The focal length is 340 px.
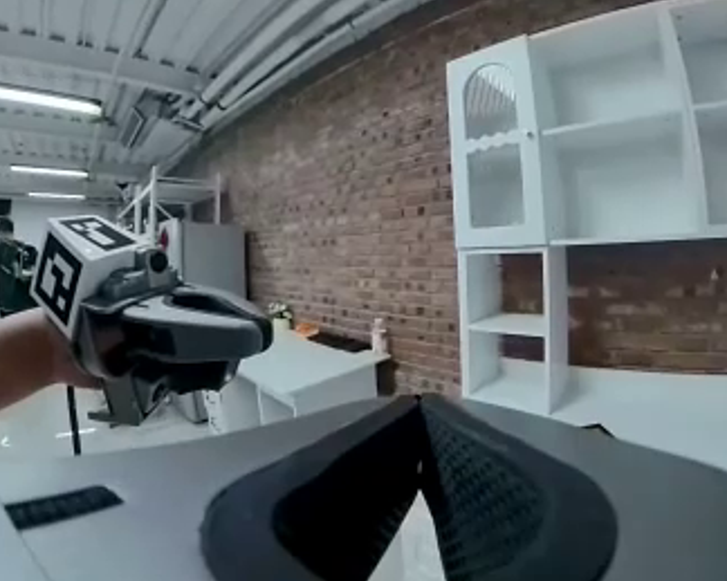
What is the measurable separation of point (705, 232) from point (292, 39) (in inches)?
87.58

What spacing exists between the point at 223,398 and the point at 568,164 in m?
2.116

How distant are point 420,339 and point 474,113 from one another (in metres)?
1.065

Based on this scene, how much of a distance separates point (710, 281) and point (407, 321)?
1.281m

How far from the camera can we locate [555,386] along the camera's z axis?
0.940m

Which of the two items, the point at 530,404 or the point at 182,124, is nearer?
the point at 530,404

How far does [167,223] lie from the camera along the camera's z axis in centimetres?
250.4

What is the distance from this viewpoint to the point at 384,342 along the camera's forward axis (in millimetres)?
1725

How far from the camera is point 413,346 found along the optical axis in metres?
1.668

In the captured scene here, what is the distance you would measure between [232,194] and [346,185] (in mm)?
1642

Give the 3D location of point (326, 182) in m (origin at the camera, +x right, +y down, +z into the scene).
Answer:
(-0.240, -0.656, 2.020)

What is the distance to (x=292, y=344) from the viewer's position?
2056mm

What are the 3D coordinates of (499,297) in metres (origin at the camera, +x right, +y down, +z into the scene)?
(0.521, 0.036, 1.244)

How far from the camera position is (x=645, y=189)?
0.794 metres

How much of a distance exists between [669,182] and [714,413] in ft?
2.335

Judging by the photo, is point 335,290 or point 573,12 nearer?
point 573,12

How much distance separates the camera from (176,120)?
2.967m

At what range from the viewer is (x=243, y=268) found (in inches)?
109.96

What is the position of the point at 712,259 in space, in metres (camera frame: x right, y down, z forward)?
(1.081, -0.050, 0.726)

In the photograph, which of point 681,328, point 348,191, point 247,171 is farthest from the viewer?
point 247,171

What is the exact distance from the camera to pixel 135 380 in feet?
0.852

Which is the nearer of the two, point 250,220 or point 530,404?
point 530,404

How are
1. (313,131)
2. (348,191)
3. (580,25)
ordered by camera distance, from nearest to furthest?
(580,25)
(348,191)
(313,131)
